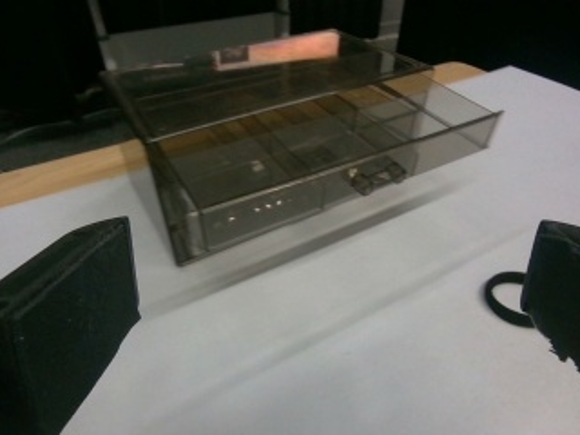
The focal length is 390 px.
Is it the case that the point at x=116, y=379 lies farther from the camera than the point at x=430, y=249? (yes/no)
Answer:
No.
how far the box at x=298, y=144 from the point at x=348, y=214
Answer:
Roughly 8.7 centimeters.
Give me the depth of the box at x=298, y=144.
Answer:
Roughly 28.4 centimeters.
Work out which of the point at x=432, y=345 and the point at x=405, y=272 is closer to the camera.
Answer:
The point at x=432, y=345.
Could you estimate how far the point at x=348, y=214 is from the camera?
Answer:
Roughly 33.9 centimeters.
If I drew a straight line from the point at x=267, y=417 to the point at x=405, y=272, how long would it be?
Answer:
Roughly 14.2 centimeters.
checking depth order, the point at x=267, y=417 or the point at x=437, y=40 nearer the camera?
Answer:
The point at x=267, y=417.
